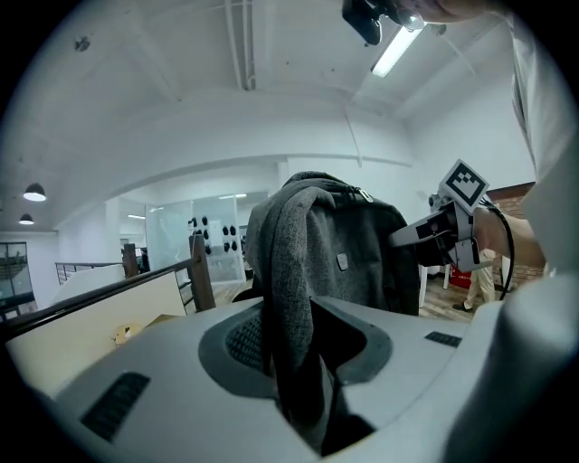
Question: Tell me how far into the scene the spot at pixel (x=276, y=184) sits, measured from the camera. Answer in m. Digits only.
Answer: 3.603

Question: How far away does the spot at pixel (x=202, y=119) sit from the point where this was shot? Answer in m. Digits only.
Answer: 1.405

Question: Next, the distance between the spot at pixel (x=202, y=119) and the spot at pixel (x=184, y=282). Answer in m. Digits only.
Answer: 2.119

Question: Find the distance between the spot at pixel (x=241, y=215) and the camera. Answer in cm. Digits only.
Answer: 354.0

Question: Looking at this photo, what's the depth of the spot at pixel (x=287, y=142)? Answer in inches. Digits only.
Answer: 62.1

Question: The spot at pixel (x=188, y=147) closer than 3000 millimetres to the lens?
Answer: yep

